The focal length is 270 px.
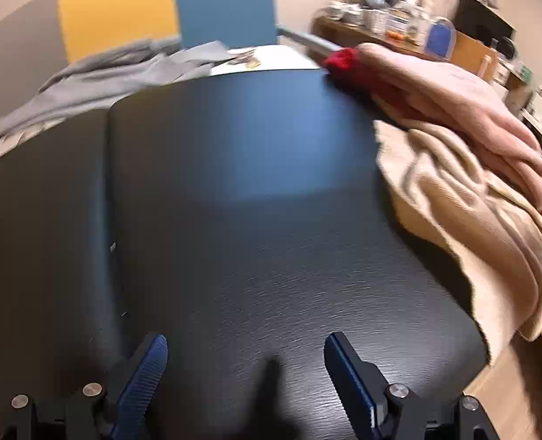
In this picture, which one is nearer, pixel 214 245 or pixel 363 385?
pixel 363 385

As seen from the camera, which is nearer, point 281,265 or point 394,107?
point 281,265

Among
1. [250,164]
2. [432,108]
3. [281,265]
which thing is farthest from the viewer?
[432,108]

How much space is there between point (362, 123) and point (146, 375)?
0.378 meters

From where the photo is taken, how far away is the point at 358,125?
346 millimetres

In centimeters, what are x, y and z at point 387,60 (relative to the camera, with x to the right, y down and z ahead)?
(19.3, -26.7, 36.1)

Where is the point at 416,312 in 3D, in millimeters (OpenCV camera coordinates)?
(111, 65, 174)

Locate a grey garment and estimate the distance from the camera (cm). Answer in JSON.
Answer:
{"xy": [105, 82], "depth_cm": 58.0}

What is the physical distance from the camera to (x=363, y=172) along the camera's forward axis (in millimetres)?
276

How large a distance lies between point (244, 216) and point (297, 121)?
0.180 meters

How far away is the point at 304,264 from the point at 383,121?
0.290m

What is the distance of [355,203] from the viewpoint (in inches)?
9.60

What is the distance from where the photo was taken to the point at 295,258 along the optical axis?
0.201m

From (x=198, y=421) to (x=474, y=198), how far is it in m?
0.282

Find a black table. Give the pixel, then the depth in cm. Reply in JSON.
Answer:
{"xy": [251, 201], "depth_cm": 23.8}

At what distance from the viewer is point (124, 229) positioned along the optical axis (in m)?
0.224

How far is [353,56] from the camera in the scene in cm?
42.1

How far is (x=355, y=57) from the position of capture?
41.0cm

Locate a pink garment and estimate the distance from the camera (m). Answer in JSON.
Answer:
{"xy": [449, 91], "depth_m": 0.308}

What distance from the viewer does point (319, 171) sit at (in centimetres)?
27.1
